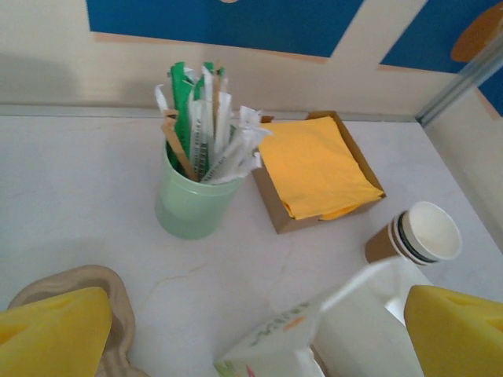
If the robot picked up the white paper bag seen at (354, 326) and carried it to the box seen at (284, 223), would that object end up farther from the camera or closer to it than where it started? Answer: farther
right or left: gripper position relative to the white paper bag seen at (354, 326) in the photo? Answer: left
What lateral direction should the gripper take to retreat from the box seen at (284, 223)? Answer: left
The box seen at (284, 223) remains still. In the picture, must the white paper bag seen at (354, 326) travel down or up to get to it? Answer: up
